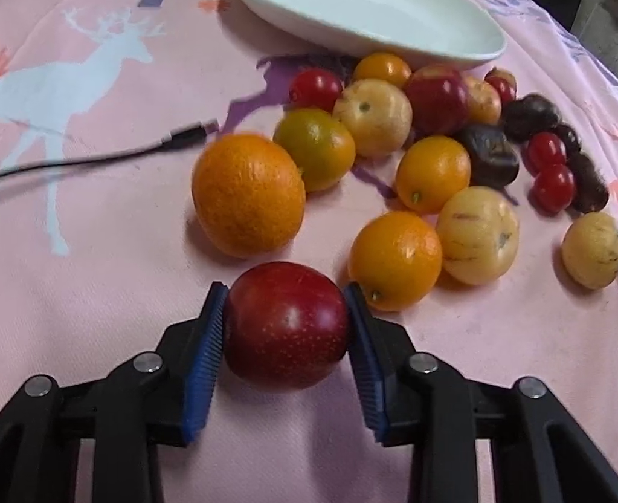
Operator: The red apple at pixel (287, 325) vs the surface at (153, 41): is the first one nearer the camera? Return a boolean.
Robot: True
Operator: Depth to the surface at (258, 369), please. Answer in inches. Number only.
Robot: 4.0
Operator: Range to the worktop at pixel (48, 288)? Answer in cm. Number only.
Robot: 12.1
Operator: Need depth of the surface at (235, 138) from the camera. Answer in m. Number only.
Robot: 0.125
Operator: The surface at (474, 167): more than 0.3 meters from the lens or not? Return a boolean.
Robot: False
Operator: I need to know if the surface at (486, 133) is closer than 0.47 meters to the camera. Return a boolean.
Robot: True
